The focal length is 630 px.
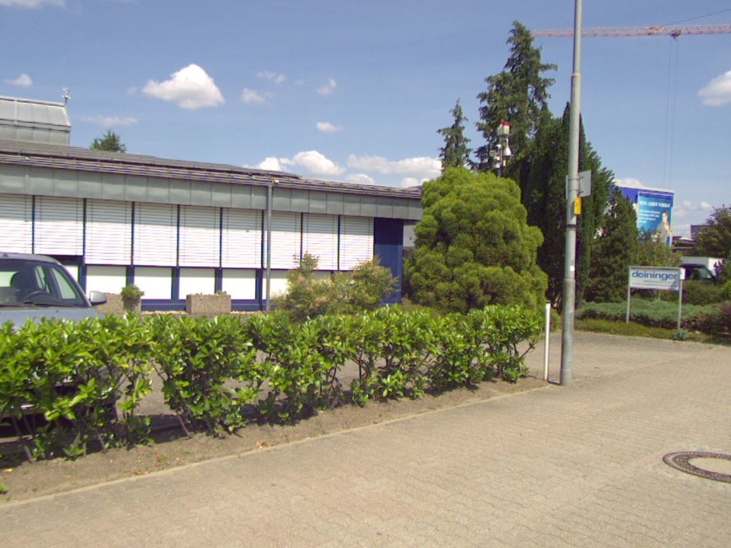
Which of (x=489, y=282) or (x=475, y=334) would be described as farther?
(x=489, y=282)

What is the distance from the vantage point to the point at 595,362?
10245mm

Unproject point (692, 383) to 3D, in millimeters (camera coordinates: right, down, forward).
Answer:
(4014, 1305, 8537)

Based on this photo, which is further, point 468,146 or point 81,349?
point 468,146

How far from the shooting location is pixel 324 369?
849 centimetres

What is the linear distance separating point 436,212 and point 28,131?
14.1 m

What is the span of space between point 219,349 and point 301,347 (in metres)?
0.85

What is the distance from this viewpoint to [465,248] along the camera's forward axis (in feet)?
48.9

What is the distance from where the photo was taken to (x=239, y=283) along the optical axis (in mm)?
16208

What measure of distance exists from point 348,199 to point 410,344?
35.8ft

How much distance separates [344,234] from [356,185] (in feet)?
4.46

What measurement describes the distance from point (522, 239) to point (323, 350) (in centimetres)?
982

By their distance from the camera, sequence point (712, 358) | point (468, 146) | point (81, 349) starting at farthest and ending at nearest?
point (468, 146)
point (712, 358)
point (81, 349)

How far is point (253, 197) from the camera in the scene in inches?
621

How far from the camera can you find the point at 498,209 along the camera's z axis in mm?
14691

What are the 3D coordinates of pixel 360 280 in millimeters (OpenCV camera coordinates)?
(-137, 134, 14752)

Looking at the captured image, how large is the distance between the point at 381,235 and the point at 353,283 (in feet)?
12.7

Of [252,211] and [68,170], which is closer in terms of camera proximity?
[68,170]

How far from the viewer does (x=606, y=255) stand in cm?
1794

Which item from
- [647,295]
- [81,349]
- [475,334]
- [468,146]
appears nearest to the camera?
[81,349]

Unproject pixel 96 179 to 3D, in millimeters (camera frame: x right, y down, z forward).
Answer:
(-6112, -2087, 13747)

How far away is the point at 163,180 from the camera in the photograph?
574 inches

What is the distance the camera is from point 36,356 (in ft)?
13.0
